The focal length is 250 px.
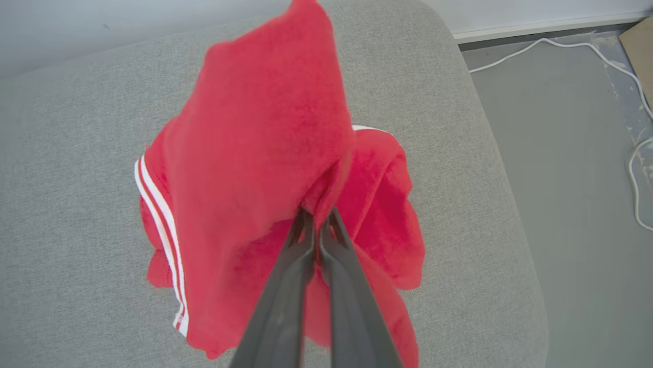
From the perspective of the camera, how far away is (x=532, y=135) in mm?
612

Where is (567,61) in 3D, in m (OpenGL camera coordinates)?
(0.686, 0.345, -0.667)

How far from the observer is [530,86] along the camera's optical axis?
0.64 metres

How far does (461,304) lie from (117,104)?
41.2 cm

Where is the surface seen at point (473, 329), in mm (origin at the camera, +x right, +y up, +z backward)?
(149, -146, -244)

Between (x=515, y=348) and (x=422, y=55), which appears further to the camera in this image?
(x=422, y=55)

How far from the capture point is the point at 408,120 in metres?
0.27

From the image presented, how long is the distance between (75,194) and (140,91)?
0.12m

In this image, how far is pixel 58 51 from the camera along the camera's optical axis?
1.218 feet

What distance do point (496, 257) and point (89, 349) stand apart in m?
0.40

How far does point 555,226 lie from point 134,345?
2.663 ft

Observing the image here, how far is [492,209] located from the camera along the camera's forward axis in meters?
0.27

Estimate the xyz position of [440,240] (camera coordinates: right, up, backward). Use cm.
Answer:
(11.9, -5.9, -25.5)

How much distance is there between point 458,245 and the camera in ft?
0.85

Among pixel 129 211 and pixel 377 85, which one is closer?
pixel 129 211

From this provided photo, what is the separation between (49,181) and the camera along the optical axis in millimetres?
234

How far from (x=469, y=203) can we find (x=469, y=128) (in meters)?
0.09

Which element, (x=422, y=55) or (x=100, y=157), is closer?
(x=100, y=157)

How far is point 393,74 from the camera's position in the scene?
11.14 inches

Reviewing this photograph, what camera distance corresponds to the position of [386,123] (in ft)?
0.88

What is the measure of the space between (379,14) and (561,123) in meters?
0.63
